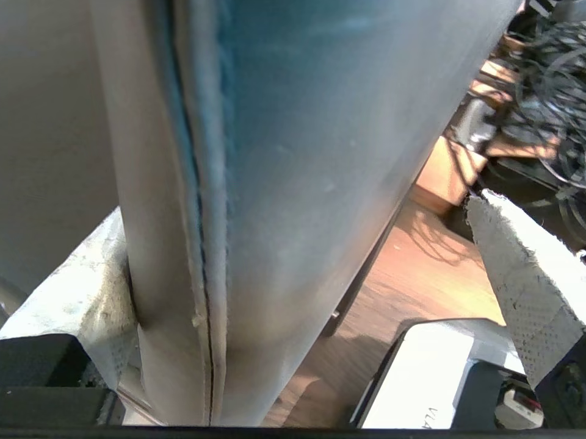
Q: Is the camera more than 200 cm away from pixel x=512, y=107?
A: nope
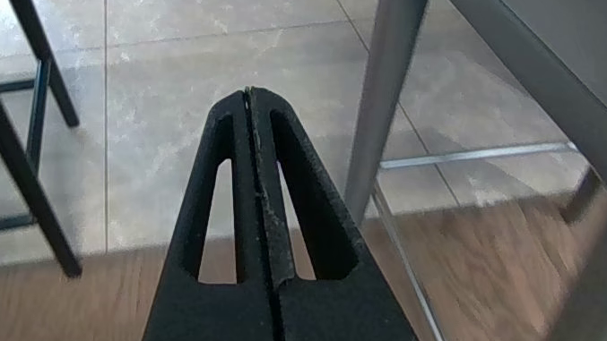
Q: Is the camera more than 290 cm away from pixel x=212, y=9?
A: nope
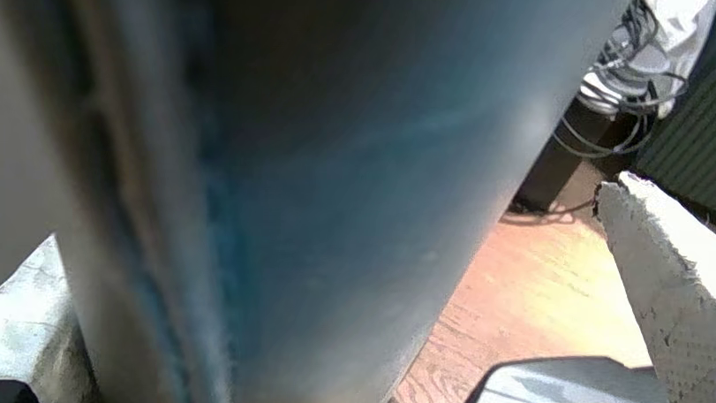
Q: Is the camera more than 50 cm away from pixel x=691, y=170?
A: yep
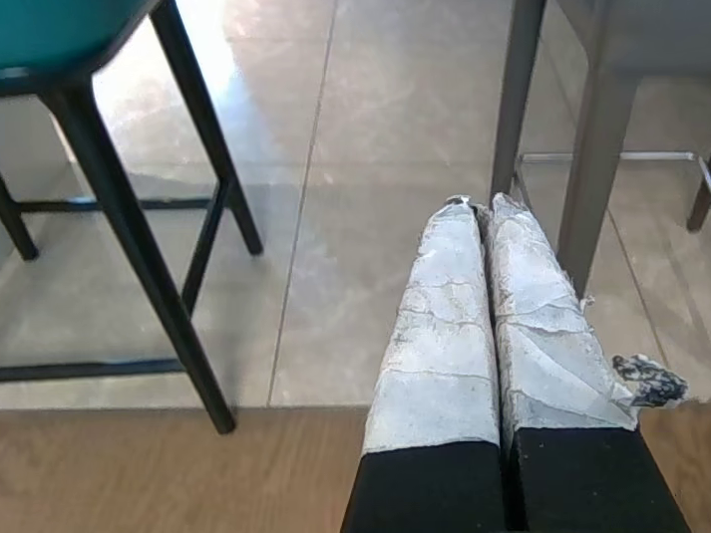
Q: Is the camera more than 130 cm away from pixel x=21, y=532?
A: nope
